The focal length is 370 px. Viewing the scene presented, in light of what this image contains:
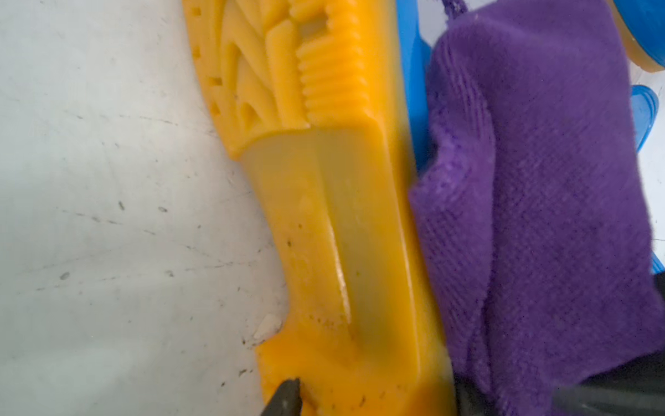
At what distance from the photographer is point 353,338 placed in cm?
8.9

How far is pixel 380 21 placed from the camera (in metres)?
0.064

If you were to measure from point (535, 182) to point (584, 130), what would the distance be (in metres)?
0.016

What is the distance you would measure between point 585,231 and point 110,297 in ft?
0.388

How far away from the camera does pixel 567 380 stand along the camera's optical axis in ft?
0.254

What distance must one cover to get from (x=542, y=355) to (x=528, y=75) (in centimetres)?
5.5

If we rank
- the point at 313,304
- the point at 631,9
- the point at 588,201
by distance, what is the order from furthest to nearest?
the point at 631,9 > the point at 313,304 > the point at 588,201

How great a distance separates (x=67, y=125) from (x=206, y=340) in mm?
69

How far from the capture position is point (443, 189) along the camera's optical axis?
6.9 centimetres

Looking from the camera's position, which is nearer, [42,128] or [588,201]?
[588,201]

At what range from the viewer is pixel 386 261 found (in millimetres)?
76

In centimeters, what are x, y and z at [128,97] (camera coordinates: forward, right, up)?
(11.2, -5.9, 3.1)

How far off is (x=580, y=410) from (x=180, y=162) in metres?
0.127

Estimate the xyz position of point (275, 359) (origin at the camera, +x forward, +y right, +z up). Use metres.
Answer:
(0.113, -0.016, -0.041)

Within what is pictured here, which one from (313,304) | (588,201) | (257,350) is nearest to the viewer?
(588,201)

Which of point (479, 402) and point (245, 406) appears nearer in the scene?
point (479, 402)

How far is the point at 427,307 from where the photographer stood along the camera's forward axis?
76 millimetres

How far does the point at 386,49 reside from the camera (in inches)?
2.59

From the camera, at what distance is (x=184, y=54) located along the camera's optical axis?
4.71 inches

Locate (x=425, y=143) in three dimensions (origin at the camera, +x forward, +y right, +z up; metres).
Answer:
(0.076, 0.020, 0.013)

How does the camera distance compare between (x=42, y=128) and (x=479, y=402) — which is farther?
(x=42, y=128)

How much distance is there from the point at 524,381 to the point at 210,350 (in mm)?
88

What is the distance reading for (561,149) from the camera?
0.073 meters
